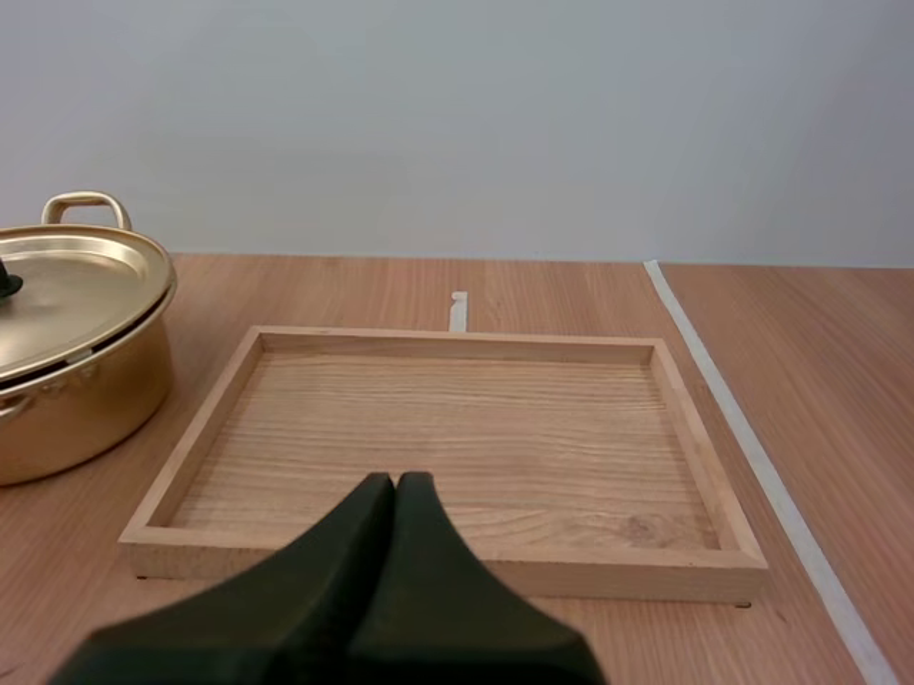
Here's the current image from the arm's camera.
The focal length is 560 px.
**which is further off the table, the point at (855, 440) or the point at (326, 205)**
the point at (326, 205)

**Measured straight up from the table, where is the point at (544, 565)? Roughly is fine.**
approximately 2 cm

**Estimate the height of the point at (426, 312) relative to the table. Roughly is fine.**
approximately 0 cm

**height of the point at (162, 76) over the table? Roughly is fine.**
approximately 14 cm

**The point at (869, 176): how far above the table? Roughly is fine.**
approximately 8 cm

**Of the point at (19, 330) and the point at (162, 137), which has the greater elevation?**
the point at (162, 137)

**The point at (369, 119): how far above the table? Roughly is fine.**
approximately 11 cm

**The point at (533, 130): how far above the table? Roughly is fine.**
approximately 11 cm

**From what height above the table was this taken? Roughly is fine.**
approximately 21 cm

